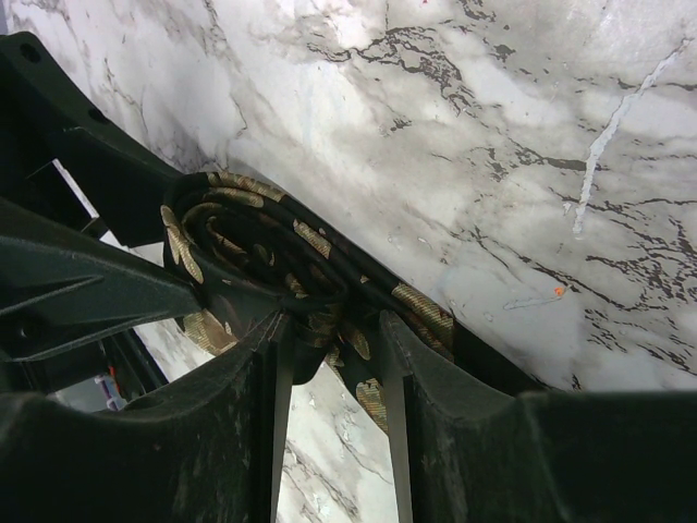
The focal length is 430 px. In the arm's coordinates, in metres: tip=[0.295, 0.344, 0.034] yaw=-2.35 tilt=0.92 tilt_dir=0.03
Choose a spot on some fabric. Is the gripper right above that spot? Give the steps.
Fabric: pixel (253, 250)
Going straight down, the gripper lands at: (335, 320)
Offset right in the image ≈ -0.044 m
Offset up in the image ≈ 0.018 m
Image right, in the arm's axes = (cos(yaw), sin(yaw)) = (cos(-2.35), sin(-2.35)) = (-0.703, -0.711)
Image up, in the arm's axes = (-sin(yaw), cos(yaw)) = (0.711, -0.703)
Move = offset right × image right + offset up × image up = -0.044 × (-0.703, -0.711) + 0.018 × (0.711, -0.703) = (0.044, 0.019) m
New position = tip + move = (0.295, 0.344) + (0.044, 0.019) = (0.339, 0.363) m
Distance to move = √(0.044² + 0.019²) = 0.048 m
Lined up (within 0.02 m)? 0.048 ≥ 0.02, so no
